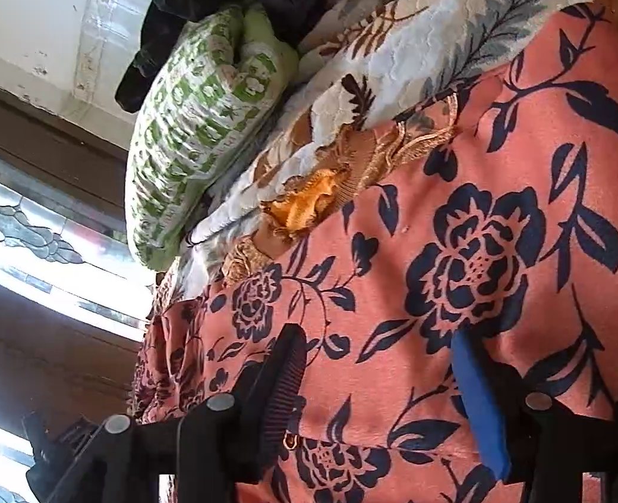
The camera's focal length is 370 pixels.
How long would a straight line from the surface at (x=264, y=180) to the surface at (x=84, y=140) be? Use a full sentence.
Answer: Between the surface at (x=264, y=180) and the surface at (x=84, y=140), the distance is 41.6 inches.
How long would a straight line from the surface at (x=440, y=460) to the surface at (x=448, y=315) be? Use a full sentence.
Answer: Between the surface at (x=440, y=460) and the surface at (x=448, y=315), the distance is 2.4 inches.
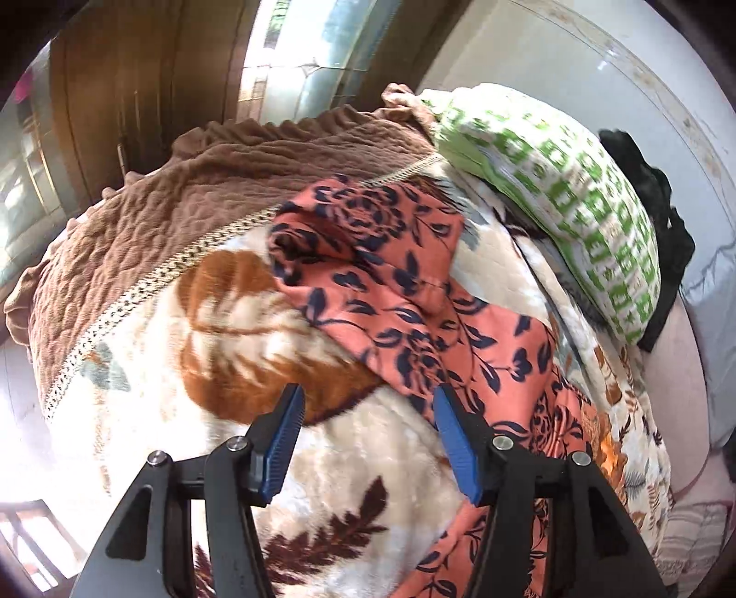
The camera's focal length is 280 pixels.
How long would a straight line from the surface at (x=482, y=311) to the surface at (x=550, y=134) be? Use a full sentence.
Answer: Between the surface at (x=482, y=311) and the surface at (x=550, y=134), the distance is 11.3 inches.
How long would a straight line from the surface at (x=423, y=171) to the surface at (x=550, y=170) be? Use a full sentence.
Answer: Between the surface at (x=423, y=171) and the surface at (x=550, y=170), the distance is 6.9 inches.
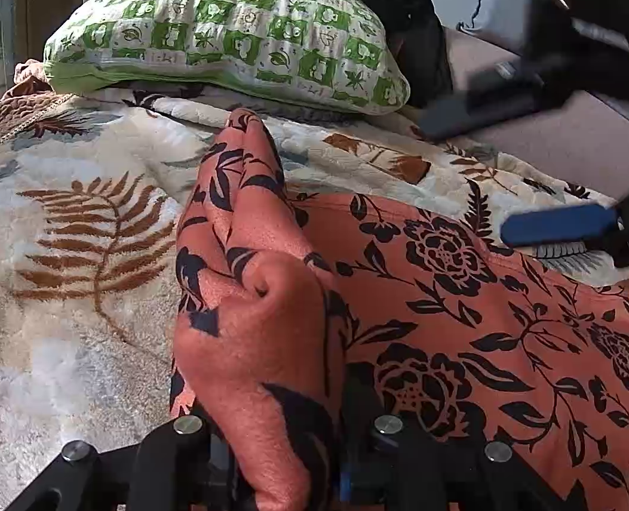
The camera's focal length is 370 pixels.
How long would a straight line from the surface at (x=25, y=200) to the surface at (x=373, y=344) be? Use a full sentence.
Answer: Between the surface at (x=25, y=200) and the surface at (x=373, y=344), the distance is 11.3 inches.
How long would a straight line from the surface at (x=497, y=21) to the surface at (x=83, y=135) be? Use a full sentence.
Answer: Between the surface at (x=497, y=21) and the surface at (x=83, y=135), the distance is 28.2 inches.
